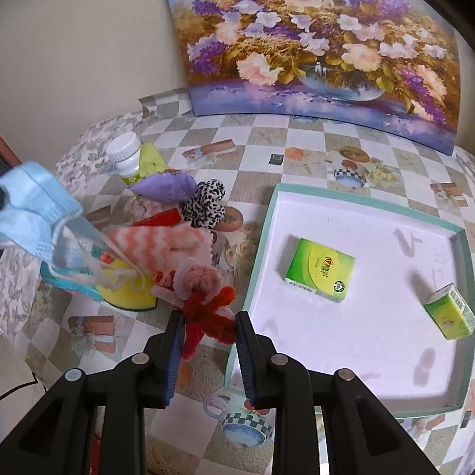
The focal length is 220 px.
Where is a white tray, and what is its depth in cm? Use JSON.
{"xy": [380, 334], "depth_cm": 16.9}
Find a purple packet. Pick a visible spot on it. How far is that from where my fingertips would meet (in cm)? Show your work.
Where the fingertips would meet: pixel (208, 319), depth ~ 12.9 cm
Purple packet: pixel (171, 185), depth ~ 24.7 cm
Ahead = object depth - fingertip depth = 24.7 - 12.9 = 11.8 cm
Right of the fingertips ~ -4.2 cm
Down from the fingertips ~ -11.9 cm
Distance = sqrt(ahead**2 + right**2 + down**2) = sqrt(11.8**2 + (-4.2)**2 + (-11.9)**2) = 17.3 cm
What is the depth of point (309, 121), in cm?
33.1
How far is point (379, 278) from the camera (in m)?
0.193
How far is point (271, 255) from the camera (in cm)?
24.3
